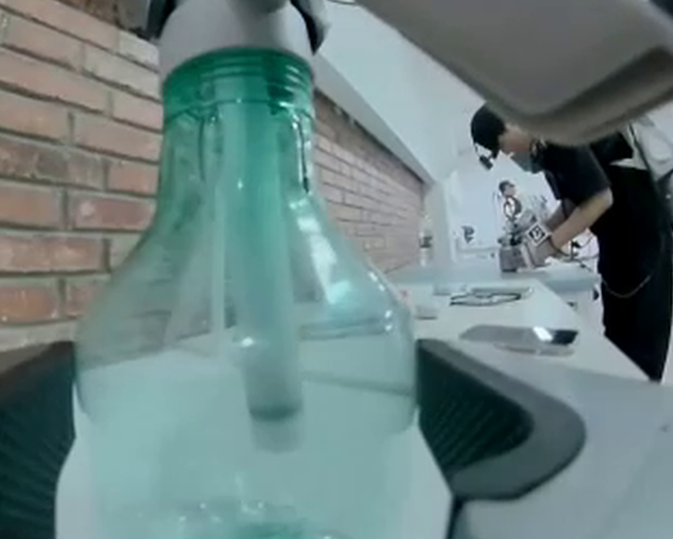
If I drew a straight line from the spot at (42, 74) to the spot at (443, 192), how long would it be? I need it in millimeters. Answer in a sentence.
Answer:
The real-world distance between the spot at (42, 74) and the spot at (443, 192) is approximately 2963 millimeters.
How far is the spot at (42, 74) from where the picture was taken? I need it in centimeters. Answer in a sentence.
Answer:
The depth of the spot at (42, 74) is 26.1 centimeters.
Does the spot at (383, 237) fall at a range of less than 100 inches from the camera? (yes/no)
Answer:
Yes.
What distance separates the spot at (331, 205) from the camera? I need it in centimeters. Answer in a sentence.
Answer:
The range from the camera to the spot at (331, 205) is 110.2 centimeters.
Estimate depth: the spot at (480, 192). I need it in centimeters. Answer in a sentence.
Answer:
The spot at (480, 192) has a depth from the camera of 439.6 centimeters.
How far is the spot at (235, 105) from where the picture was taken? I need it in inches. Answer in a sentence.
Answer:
The camera sees the spot at (235, 105) at a depth of 3.4 inches.
